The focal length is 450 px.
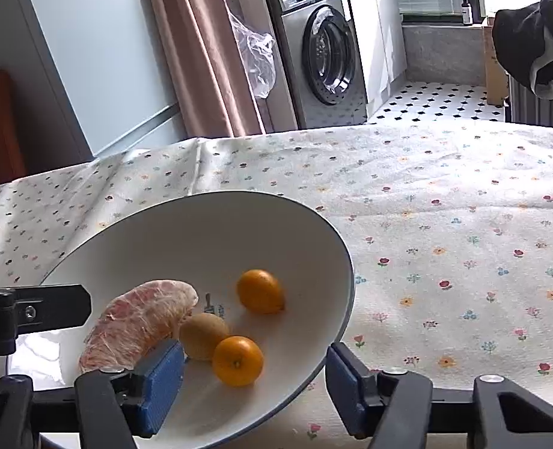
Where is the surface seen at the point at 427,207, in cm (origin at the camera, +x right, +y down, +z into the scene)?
(11.2, -1.3, 32.0)

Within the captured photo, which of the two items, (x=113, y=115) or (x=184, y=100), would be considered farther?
(x=184, y=100)

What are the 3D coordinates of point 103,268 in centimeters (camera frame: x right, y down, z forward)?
(-12.3, 3.1, 30.3)

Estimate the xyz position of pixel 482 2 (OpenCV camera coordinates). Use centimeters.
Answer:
(123.9, -132.7, 223.5)

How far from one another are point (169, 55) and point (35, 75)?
0.378 meters

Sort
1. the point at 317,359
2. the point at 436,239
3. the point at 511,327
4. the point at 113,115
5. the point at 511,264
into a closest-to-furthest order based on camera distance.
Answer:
1. the point at 317,359
2. the point at 511,327
3. the point at 511,264
4. the point at 436,239
5. the point at 113,115

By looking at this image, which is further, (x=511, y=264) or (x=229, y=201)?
(x=229, y=201)

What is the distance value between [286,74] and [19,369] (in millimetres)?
1595

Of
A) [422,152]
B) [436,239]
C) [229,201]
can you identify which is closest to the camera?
[436,239]

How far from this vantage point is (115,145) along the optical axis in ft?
3.599

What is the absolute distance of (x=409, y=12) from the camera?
8.331 feet

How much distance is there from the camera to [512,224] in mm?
281

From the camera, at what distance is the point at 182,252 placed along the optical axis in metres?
0.312

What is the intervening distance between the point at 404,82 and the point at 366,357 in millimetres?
2713

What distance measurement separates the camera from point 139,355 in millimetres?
241

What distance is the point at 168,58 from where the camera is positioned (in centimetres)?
117.3

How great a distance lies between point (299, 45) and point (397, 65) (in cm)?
110.6

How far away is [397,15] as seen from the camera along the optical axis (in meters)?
2.445

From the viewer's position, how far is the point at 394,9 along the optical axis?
240.9cm

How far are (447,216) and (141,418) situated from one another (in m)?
0.270

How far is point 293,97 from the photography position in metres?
1.706

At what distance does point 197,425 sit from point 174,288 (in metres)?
0.094

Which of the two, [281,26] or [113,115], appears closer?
[113,115]
